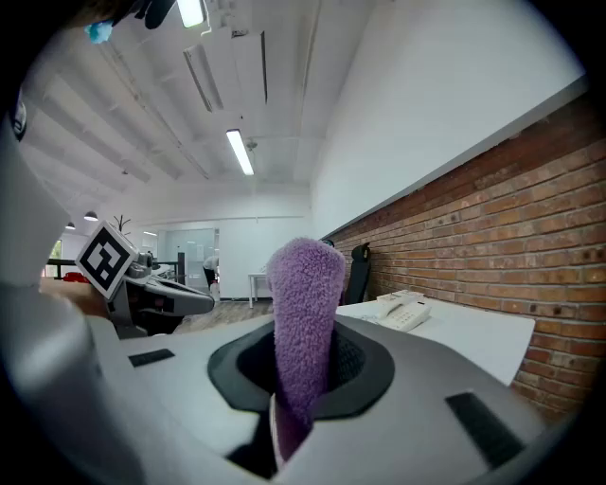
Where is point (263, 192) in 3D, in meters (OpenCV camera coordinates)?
(-1.098, -1.319, 3.721)

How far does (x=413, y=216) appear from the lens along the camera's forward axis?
0.829 m

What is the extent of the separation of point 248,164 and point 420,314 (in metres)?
3.220

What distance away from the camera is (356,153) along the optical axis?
4.138 feet

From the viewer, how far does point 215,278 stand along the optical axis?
11.177 ft

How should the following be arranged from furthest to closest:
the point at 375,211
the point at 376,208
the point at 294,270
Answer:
the point at 375,211, the point at 376,208, the point at 294,270

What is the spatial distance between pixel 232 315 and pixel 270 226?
2.238 m

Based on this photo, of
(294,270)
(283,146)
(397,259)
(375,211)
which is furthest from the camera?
(283,146)

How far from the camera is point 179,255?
3288 mm

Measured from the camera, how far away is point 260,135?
7.331ft

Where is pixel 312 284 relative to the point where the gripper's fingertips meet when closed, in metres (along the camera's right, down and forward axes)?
(0.011, -0.032, -0.040)

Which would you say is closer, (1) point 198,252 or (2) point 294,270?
(2) point 294,270

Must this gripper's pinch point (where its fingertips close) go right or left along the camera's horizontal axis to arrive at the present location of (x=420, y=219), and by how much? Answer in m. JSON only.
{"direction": "right", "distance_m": 0.756}

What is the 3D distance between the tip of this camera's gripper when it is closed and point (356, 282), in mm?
1287

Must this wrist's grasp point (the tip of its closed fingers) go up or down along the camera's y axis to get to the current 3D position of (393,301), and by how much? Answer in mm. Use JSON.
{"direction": "down", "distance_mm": 230}

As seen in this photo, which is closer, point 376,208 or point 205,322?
point 376,208

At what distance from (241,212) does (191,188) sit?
1.865m

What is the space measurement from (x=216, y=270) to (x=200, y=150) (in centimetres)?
294.4

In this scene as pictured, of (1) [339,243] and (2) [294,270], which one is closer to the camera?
(2) [294,270]

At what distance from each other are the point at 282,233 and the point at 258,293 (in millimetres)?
1633

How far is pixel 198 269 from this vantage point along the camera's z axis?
3411 millimetres

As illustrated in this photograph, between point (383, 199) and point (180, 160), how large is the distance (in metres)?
4.359

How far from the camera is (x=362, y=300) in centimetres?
107.5

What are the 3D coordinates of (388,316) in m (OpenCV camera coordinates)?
(0.360, 0.323, 0.517)

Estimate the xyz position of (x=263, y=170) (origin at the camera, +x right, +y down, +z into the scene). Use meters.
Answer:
(-1.005, -1.750, 3.299)

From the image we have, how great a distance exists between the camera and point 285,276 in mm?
69

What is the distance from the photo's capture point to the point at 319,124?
201.9 cm
